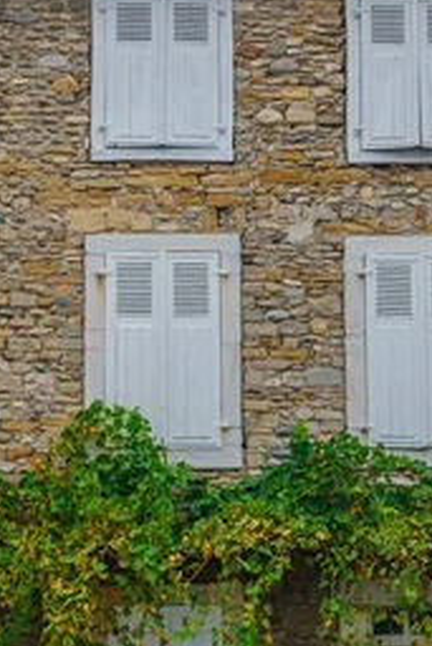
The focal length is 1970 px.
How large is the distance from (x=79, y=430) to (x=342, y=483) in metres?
1.70

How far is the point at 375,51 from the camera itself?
13420 millimetres

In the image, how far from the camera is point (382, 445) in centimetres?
1282

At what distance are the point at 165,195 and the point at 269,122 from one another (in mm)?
868

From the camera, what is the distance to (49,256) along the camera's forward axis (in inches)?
515

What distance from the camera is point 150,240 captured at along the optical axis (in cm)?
1310

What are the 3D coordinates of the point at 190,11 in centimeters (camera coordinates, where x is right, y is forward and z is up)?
(-17, 1347, 213)

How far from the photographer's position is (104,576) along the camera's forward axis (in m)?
12.2

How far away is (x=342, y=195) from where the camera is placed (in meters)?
13.2

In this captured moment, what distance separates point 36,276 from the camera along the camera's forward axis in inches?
514

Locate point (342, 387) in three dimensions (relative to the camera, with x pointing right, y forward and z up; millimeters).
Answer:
(835, 12972, -426)

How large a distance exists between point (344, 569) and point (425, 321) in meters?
1.86

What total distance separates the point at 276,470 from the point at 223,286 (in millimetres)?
1328

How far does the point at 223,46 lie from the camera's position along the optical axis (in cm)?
1341

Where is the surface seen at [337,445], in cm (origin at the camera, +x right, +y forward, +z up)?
(77, 1251, -78)

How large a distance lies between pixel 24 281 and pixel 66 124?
1111 mm

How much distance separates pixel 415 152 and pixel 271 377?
6.01 ft

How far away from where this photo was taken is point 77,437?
493 inches
